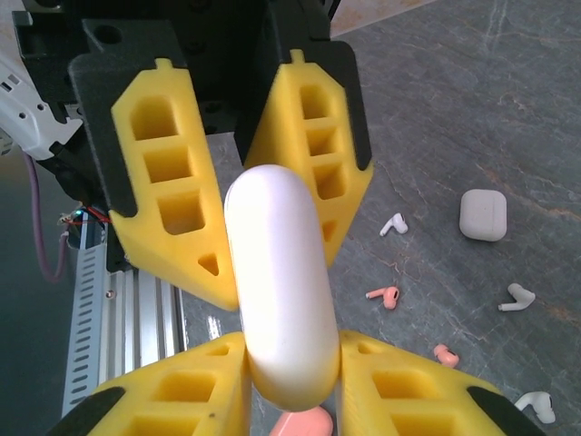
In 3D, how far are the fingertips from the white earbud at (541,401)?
29.6 cm

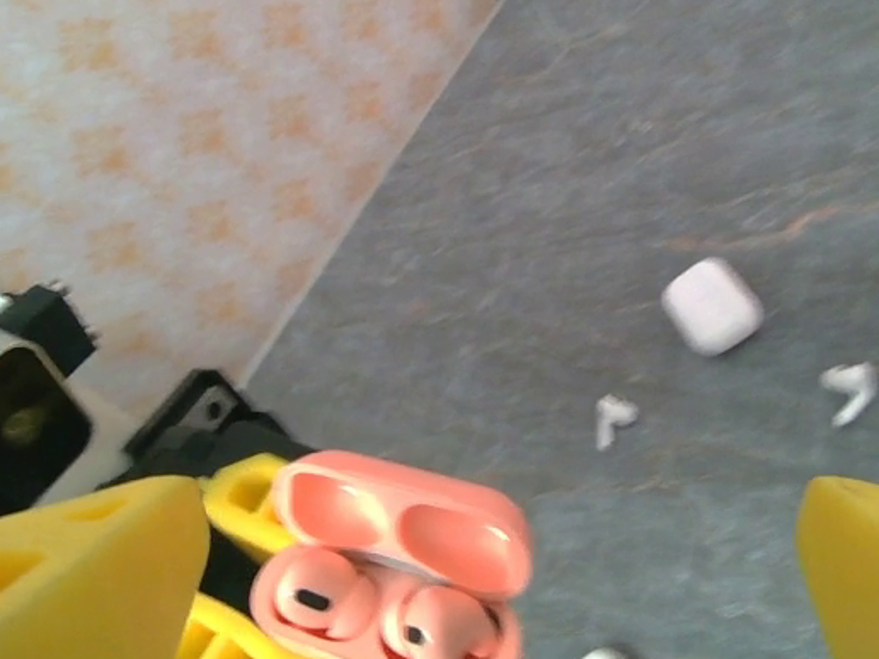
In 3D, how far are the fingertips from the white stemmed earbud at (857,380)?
31.2 cm

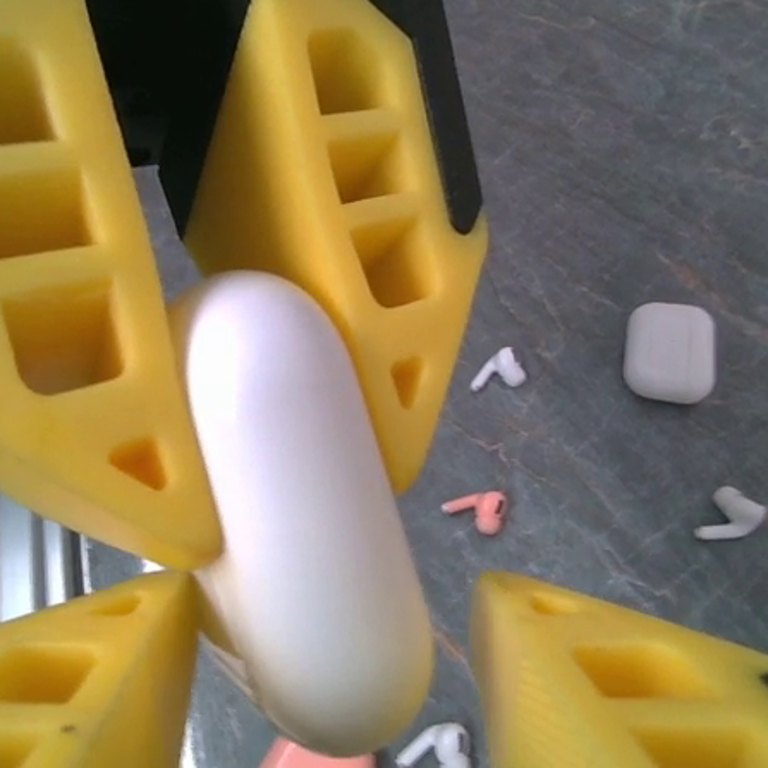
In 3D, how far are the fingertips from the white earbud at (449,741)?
24.9 cm

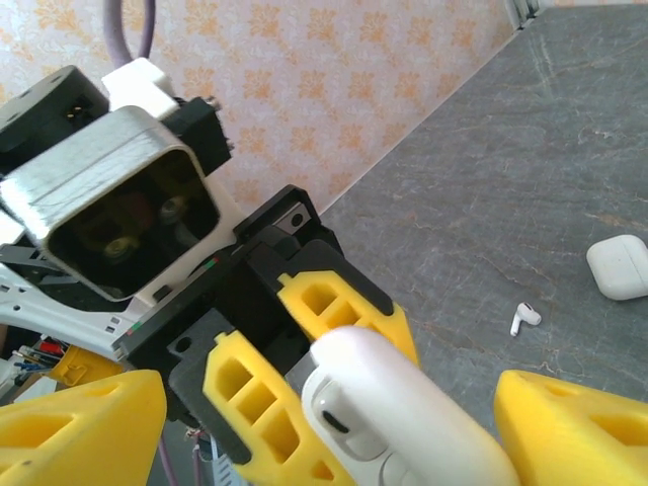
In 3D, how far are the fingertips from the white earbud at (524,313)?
33.4 cm

